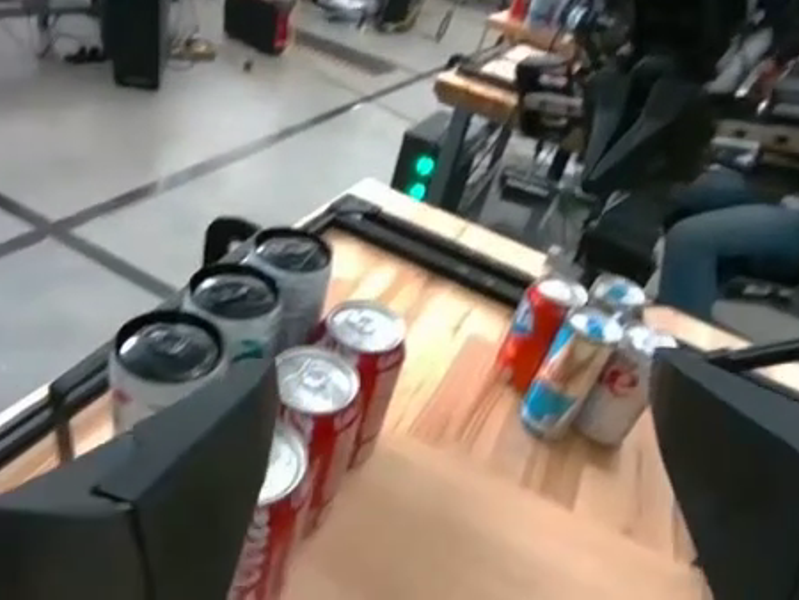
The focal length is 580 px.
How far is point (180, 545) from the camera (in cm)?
6.8
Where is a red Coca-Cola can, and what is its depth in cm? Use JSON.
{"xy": [276, 522], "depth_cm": 27.7}
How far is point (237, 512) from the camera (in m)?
0.09
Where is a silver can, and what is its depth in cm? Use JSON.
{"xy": [615, 403], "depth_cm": 56.1}
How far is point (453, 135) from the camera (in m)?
1.88
